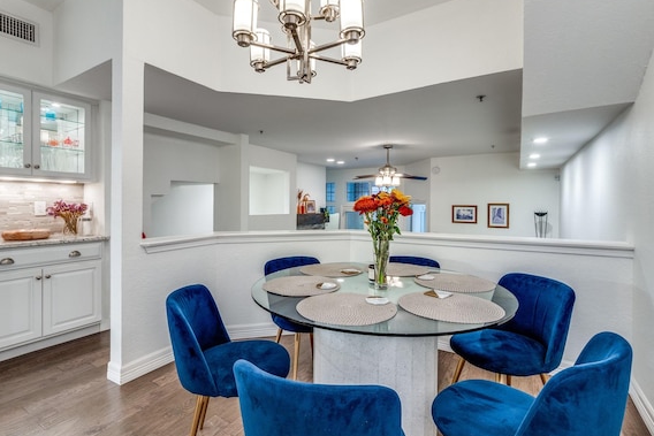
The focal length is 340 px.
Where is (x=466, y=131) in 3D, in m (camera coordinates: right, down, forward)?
(2.02, -1.25, 4.86)

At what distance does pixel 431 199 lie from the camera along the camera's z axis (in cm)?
748

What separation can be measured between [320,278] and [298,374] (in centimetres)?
88

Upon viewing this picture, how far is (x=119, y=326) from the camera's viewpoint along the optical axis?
234 centimetres

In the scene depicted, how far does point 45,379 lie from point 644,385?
3892 mm

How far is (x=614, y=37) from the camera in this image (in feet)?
6.14

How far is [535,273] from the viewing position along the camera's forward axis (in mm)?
2522

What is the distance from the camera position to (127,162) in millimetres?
2310

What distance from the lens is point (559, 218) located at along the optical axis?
21.2 ft

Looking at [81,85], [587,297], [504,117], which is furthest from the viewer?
[504,117]

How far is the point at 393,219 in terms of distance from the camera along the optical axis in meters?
1.79

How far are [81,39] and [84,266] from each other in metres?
1.94

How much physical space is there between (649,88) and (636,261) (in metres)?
1.07

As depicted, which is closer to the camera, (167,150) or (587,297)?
(587,297)

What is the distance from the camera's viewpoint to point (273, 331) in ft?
10.4

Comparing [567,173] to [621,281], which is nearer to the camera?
[621,281]

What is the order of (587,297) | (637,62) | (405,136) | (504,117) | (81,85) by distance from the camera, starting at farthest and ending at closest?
(405,136), (504,117), (81,85), (587,297), (637,62)

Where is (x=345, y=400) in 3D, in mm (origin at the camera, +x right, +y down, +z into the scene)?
(44, 429, 799)

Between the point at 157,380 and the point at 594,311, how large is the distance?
10.1 feet

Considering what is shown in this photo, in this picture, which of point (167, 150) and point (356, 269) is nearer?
point (356, 269)

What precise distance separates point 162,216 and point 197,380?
15.9ft

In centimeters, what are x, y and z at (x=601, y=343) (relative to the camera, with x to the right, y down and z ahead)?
(93, 42, 116)

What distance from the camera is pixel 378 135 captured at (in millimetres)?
5072
